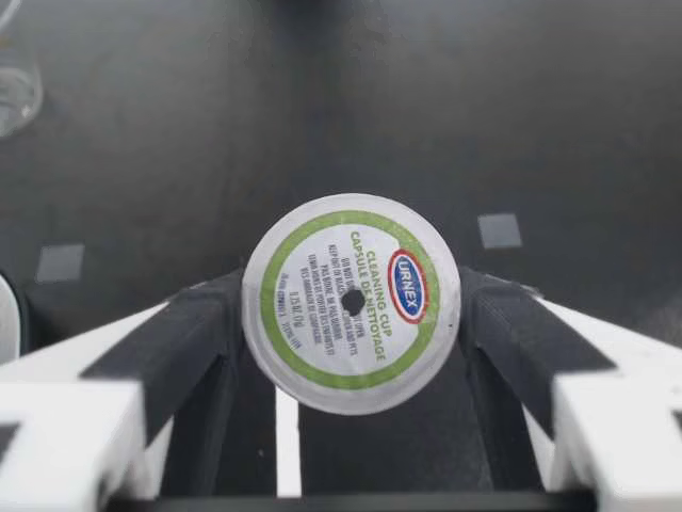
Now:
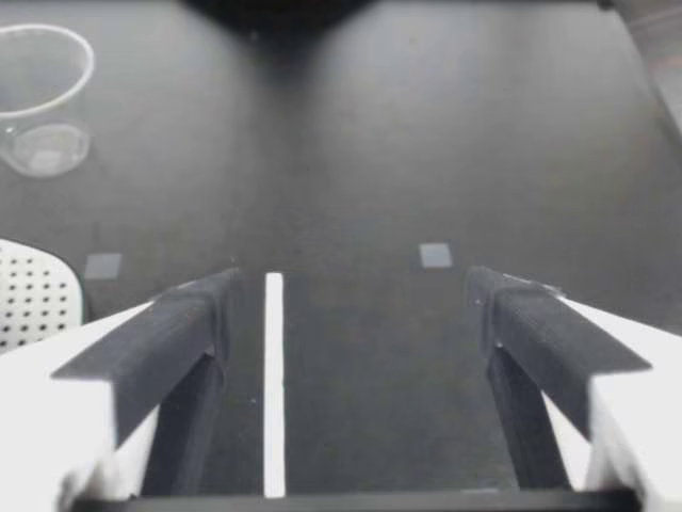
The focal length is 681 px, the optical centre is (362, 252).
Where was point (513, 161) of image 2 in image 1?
[601, 96]
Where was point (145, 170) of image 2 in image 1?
[115, 127]
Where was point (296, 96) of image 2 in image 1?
[311, 18]
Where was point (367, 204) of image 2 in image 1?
[407, 164]
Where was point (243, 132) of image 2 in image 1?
[242, 70]
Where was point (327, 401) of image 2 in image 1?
[360, 451]
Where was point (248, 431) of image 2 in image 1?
[254, 497]
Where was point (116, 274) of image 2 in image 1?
[78, 274]
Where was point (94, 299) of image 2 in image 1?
[52, 309]
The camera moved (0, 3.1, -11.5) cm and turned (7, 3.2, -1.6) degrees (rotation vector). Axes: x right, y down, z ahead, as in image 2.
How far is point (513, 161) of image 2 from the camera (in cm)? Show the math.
In image 1: (601, 96)
Lens distortion: small
With the camera's turn undone = (601, 96) rotated by (-7, -3.2, 1.6) degrees = (558, 189)
Disparity in x = 558 - 513 = 45 px
Pixels from centre = 558 - 362 = 196 px
Depth = (focal length × move right - pixels from centre × move ahead) / disparity = (681 × 0 - 196 × (-11.5)) / 45 = (0 - (-2254)) / 45 = 2254 / 45 = 50.1 cm
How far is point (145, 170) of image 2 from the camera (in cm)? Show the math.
In image 1: (115, 127)
Lens distortion: small
With the camera's turn undone = (115, 127) rotated by (-7, -3.2, 1.6) degrees = (78, 202)
Disparity in x = 78 - 145 = -67 px
Pixels from centre = 78 - 362 = -284 px
Depth = (focal length × move right - pixels from centre × move ahead) / disparity = (681 × 0 - (-284) × (-11.5)) / (-67) = (0 - 3266) / (-67) = -3266 / (-67) = 48.7 cm
